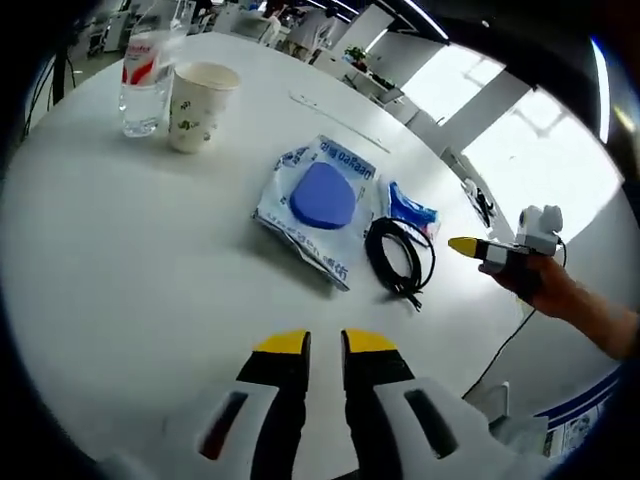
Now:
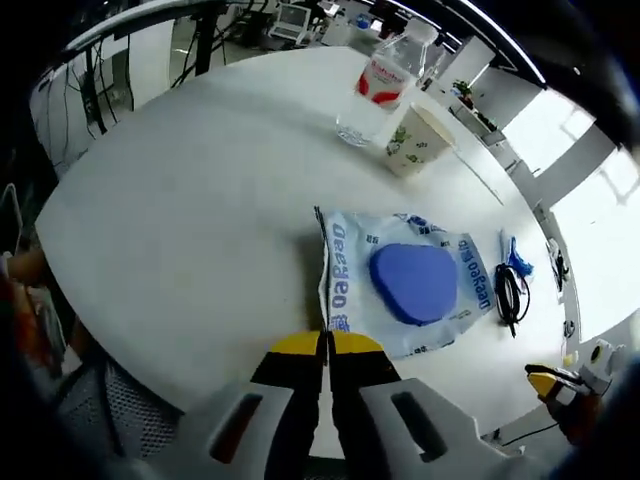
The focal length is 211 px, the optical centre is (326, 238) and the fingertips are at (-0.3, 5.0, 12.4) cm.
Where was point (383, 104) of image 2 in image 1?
[141, 82]
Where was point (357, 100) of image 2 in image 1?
[124, 91]
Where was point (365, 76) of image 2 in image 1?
[125, 63]
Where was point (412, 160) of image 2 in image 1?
[185, 127]
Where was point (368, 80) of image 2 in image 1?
[126, 66]
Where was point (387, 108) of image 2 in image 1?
[150, 83]
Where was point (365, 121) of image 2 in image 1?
[137, 108]
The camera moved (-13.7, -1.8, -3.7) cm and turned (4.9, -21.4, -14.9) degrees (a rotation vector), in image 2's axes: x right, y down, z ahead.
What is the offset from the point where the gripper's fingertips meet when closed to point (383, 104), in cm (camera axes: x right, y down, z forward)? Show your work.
Match in image 1: (141, 82)
Lens distortion: too large to triangulate
Estimated depth ~ 18.2 cm
Right of the camera ~ 6.0 cm
Down from the camera ~ -13.9 cm
Offset = (right, down, depth) - fingertips = (6.0, -13.9, 18.2) - (-0.3, 5.0, 12.4) = (6.3, -18.9, 5.8) cm
Between the fingers? no
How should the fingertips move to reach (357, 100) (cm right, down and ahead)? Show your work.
Match in image 1: (124, 91)
Lens distortion: too large to triangulate
Estimated depth ~ 19.1 cm
Right of the camera ~ 3.4 cm
Down from the camera ~ -14.8 cm
Offset = (right, down, depth) - fingertips = (3.4, -14.8, 19.1) - (-0.3, 5.0, 12.4) = (3.7, -19.8, 6.7) cm
Between the fingers? no
